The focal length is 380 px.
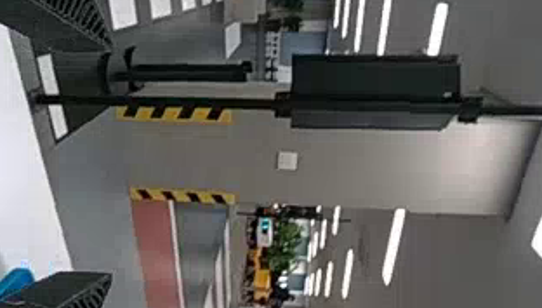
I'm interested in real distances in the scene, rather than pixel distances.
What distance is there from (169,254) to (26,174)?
11.472 ft

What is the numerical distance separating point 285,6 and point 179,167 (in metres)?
10.562

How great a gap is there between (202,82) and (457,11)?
8.395ft

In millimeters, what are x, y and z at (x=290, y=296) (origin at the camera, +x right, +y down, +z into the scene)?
(476, 3490, 9141)

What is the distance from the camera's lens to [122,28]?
8.373 feet

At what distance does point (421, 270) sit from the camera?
4.131m

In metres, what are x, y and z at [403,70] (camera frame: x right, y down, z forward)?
(0.566, -0.357, 1.648)

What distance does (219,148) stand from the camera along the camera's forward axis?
100.78 inches

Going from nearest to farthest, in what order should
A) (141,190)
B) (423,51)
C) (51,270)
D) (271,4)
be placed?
(51,270) → (141,190) → (423,51) → (271,4)

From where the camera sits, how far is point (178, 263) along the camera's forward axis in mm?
4194

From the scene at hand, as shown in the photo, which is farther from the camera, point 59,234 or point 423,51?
point 423,51

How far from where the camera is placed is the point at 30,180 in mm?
582

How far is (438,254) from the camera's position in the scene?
3.762 meters

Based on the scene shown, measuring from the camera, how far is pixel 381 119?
5.759 ft

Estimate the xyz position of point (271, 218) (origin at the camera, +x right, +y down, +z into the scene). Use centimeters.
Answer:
(0.6, 150.2, 875.3)

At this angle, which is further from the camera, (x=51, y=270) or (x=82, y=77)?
(x=82, y=77)

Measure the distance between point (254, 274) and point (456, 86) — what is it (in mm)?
8047

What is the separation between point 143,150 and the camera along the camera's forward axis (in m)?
2.587

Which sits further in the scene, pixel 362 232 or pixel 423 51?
pixel 362 232

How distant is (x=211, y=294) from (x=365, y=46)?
535.4 centimetres

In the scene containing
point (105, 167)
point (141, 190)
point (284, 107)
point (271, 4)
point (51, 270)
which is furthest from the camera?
point (271, 4)

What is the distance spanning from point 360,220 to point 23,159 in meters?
6.074

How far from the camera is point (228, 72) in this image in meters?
2.424
